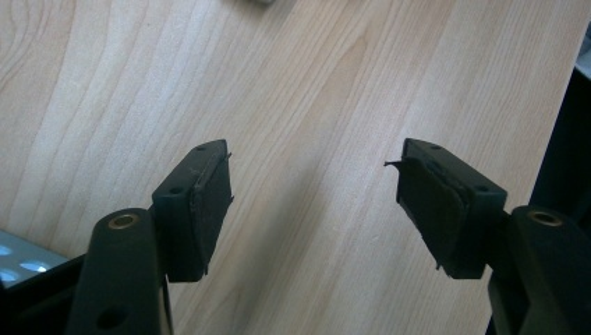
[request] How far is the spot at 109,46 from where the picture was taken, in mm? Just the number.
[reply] 145
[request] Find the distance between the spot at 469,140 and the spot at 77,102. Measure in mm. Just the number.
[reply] 199
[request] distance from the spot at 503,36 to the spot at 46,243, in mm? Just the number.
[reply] 259
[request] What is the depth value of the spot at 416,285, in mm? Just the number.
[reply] 153
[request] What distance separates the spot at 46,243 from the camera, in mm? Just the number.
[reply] 133
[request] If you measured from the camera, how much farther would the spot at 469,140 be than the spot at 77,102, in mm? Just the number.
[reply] 24
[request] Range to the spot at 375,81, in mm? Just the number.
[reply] 161
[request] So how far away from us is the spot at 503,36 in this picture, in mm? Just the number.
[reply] 174
